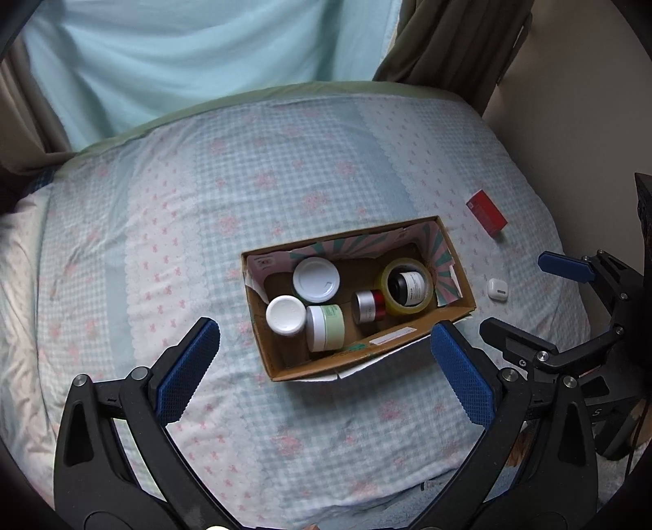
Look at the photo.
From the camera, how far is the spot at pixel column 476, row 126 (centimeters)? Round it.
64 cm
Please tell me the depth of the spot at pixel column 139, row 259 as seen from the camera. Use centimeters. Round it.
38 cm
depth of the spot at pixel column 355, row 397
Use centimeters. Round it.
34 cm
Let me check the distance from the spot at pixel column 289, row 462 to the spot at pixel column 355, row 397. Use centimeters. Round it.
16 cm
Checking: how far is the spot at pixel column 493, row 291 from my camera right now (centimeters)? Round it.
43 cm
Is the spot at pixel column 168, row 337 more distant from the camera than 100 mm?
yep
